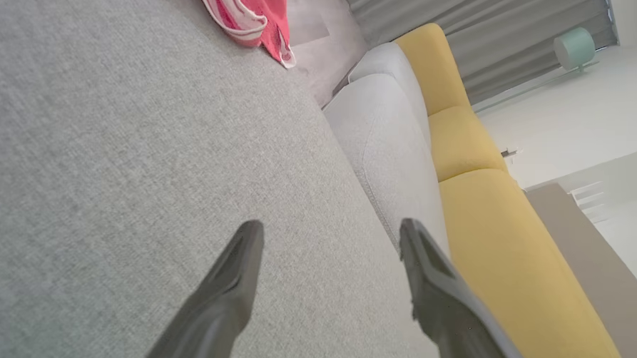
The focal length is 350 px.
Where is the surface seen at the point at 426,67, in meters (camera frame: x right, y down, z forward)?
(0.825, -0.852, 2.697)

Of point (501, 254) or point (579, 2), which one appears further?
point (579, 2)

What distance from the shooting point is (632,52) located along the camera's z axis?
2.796 metres

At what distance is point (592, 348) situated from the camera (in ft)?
2.331

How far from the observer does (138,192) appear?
156 mm

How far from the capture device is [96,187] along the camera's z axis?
0.464 ft

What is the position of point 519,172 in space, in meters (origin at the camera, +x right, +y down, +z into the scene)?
(1.197, -0.037, 2.033)

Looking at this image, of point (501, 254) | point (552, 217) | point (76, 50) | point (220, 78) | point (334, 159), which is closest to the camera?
point (76, 50)

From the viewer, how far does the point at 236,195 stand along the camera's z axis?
0.684 feet

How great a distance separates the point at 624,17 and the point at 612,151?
210.7 cm

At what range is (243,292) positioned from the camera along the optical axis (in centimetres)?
8.1

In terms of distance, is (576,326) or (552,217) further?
(552,217)

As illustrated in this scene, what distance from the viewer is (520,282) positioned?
0.938 meters

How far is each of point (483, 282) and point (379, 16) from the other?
10.172 ft

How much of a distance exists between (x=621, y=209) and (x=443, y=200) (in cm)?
106.5

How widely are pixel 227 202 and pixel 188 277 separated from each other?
5.1 cm

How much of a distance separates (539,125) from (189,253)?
111.61 inches

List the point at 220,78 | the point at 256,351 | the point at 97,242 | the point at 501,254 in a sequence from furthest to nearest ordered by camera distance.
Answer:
the point at 501,254 → the point at 220,78 → the point at 256,351 → the point at 97,242

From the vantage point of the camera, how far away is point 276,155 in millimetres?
265

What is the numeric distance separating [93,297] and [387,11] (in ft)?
12.342

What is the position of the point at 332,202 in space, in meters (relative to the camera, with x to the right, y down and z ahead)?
(0.013, 0.022, 0.323)

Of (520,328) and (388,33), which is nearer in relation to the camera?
(520,328)

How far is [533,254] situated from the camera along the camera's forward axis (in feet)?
3.336
